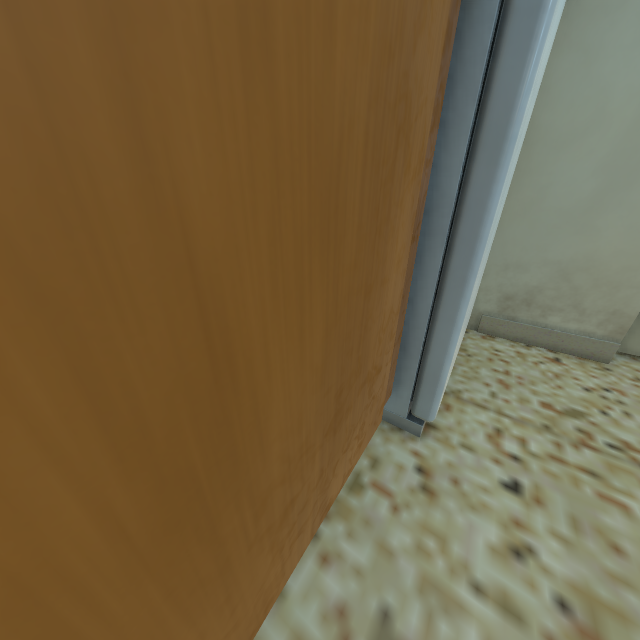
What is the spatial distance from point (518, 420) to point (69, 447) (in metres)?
0.872

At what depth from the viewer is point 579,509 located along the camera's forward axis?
468 mm

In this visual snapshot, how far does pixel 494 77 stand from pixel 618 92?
2.548 feet

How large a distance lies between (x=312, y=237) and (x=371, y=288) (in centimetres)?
12.0

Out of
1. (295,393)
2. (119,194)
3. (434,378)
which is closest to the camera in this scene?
(119,194)

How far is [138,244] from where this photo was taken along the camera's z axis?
80mm

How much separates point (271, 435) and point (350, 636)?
0.381m

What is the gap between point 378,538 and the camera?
42.4 cm

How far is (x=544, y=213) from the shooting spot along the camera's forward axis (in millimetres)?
863

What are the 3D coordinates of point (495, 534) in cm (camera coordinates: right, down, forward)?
(30.7, 37.5, 43.1)

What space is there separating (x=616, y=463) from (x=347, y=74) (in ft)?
2.940

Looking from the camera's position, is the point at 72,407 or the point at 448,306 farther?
the point at 448,306

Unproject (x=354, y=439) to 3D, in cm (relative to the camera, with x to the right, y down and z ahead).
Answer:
(4.9, 17.0, 35.2)

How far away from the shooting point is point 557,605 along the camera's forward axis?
0.356 meters

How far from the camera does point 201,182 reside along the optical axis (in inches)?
3.59

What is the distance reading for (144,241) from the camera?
81 mm

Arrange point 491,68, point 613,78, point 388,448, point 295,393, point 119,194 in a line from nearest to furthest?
point 119,194, point 295,393, point 491,68, point 388,448, point 613,78

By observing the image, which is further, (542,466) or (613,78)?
(613,78)

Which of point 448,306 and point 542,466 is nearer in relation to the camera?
point 448,306

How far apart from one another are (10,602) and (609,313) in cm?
135.5

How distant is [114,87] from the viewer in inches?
2.62

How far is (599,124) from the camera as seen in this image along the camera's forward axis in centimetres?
73.2

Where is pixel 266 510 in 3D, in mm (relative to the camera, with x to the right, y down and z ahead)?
(-42, 150, 194)
